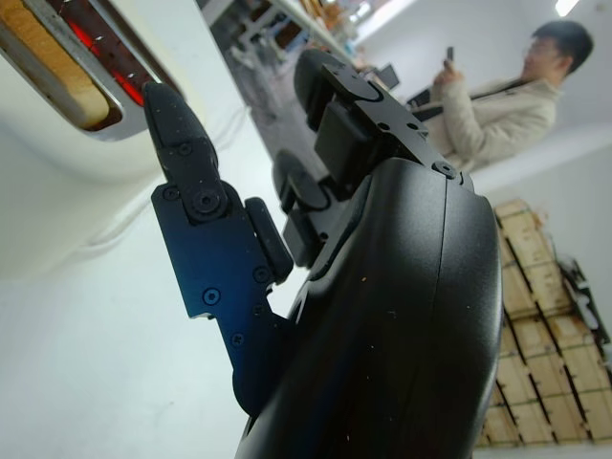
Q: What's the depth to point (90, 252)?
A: Roughly 25 cm from the viewpoint.
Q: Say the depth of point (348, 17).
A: The depth is 172 cm.
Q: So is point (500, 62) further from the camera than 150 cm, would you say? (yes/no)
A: yes
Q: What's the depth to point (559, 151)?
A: Close to 213 cm.
